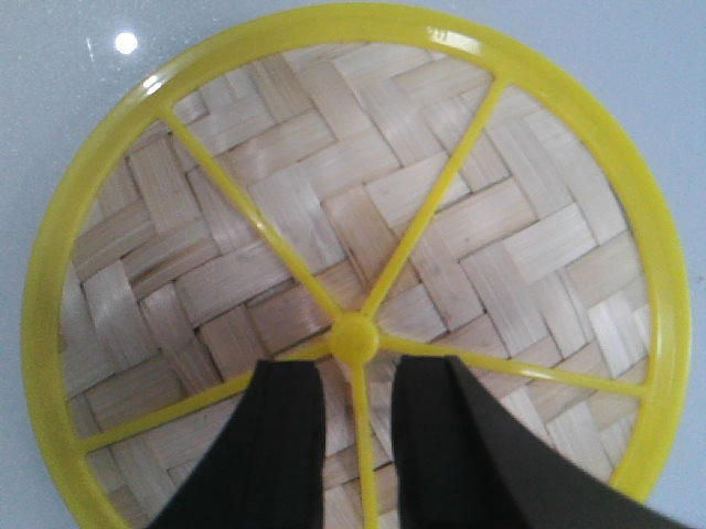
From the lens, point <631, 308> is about 0.176 meters away.
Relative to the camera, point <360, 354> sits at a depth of 0.150 meters.
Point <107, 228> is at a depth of 0.177 meters.
